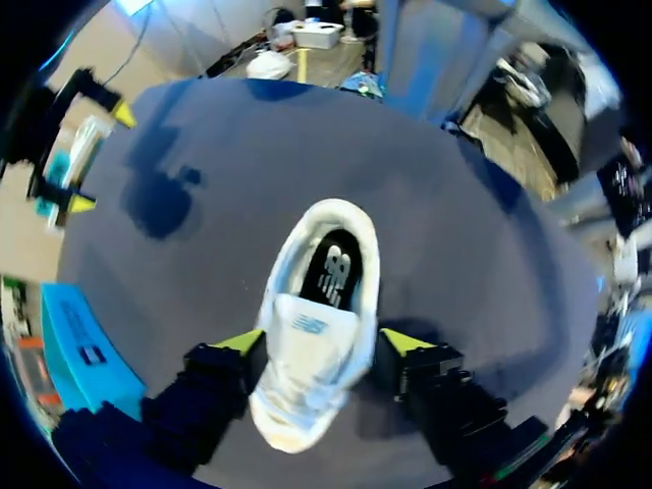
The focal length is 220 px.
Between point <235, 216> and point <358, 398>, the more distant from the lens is point <235, 216>.
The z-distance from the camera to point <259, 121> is 30.7 cm.
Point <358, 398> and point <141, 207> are 47.9 cm apart.
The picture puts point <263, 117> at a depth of 30.9 cm.
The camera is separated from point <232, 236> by 27.0 cm.
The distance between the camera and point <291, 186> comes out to 28.0 cm.
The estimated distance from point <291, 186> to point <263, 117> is 15.7 cm.
